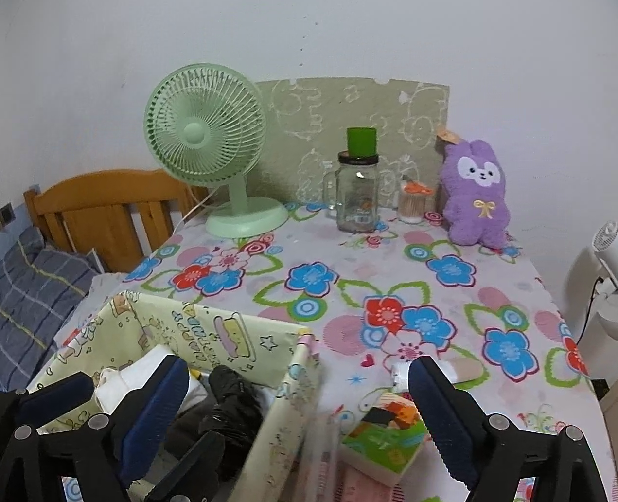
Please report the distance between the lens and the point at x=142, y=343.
It's 26.5 centimeters away.
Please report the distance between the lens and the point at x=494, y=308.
It's 34.6 centimeters away.
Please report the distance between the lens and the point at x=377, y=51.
It's 48.9 centimeters away.
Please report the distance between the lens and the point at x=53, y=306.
It's 64.3 centimeters away.
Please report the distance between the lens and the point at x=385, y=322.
It's 34.1 centimeters away.
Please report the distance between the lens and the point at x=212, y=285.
It's 42.2 centimeters away.
